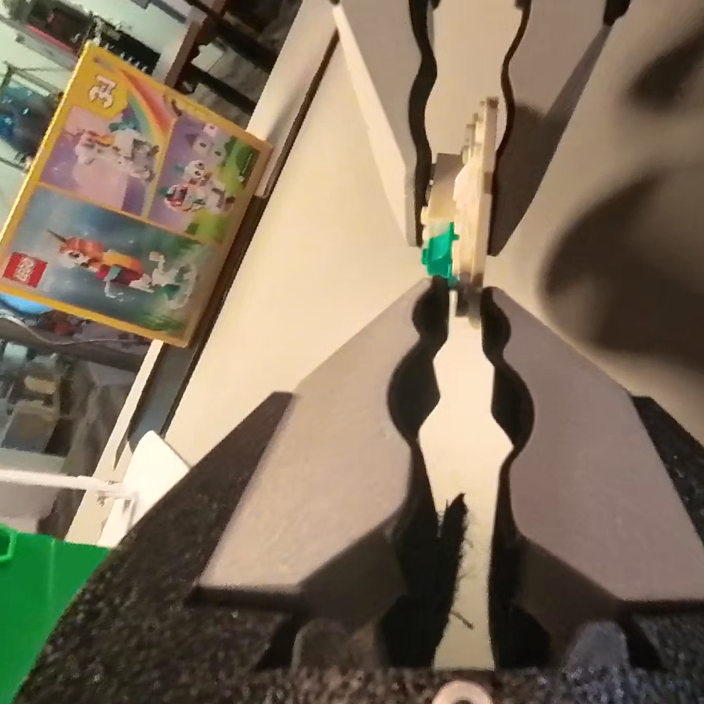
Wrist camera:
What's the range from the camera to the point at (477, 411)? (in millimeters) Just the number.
179

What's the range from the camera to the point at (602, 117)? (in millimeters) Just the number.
171

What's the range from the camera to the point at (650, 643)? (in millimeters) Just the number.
54

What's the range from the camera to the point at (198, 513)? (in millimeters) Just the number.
80

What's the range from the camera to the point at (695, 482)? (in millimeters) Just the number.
70

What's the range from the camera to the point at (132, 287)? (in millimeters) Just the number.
467

